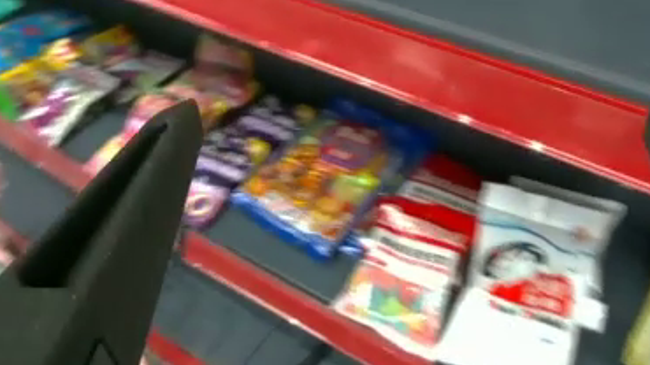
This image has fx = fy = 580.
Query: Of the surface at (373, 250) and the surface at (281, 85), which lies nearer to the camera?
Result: surface at (373, 250)
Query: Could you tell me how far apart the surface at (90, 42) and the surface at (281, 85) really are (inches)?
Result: 15.6
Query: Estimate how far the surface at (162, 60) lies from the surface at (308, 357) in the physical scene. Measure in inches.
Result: 23.0
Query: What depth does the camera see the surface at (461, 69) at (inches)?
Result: 12.1
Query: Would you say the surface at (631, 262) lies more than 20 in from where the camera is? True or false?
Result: true
